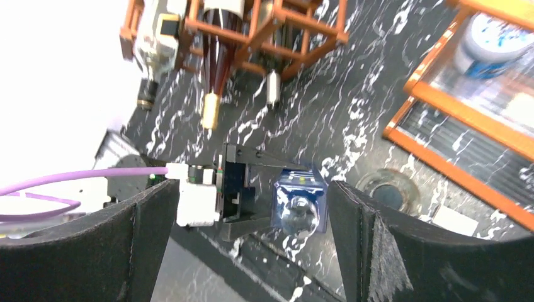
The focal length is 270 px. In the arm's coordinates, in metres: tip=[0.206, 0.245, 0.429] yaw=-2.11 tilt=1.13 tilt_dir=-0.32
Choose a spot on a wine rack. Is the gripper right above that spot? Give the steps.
Wine rack: at (289, 15)
Spot straight below the gripper: (351, 204)
Offset right in the image ≈ -0.036 m
Offset up in the image ≈ 0.256 m
Image right, in the arm's axes = (cos(yaw), sin(yaw)) = (cos(-2.11), sin(-2.11)) = (-0.513, -0.858)
Image up, in the arm's axes = (-sin(yaw), cos(yaw)) = (0.858, -0.513)
Move = offset right × image right + offset up × image up = -0.036 × (-0.513, -0.858) + 0.256 × (0.858, -0.513) = (0.238, -0.100) m
New position = tip + move = (0.206, 0.245) + (0.238, -0.100) = (0.444, 0.145) m
Distance to move = √(0.238² + (-0.100)²) = 0.258 m
Lined up (within 0.02 m)? 0.258 ≥ 0.02, so no
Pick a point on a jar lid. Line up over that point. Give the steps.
Jar lid: at (497, 36)
Spot straight below the gripper: (351, 204)
Offset right in the image ≈ 0.187 m
Offset up in the image ≈ 0.162 m
Image right, in the arm's axes = (cos(yaw), sin(yaw)) = (cos(-2.11), sin(-2.11)) = (-0.513, -0.858)
Image up, in the arm's axes = (-sin(yaw), cos(yaw)) = (0.858, -0.513)
Move = offset right × image right + offset up × image up = 0.187 × (-0.513, -0.858) + 0.162 × (0.858, -0.513) = (0.043, -0.244) m
New position = tip + move = (0.206, 0.245) + (0.043, -0.244) = (0.249, 0.001) m
Distance to move = √(0.043² + (-0.244)²) = 0.248 m
Lined up before the move (within 0.02 m)? 0.248 ≥ 0.02, so no
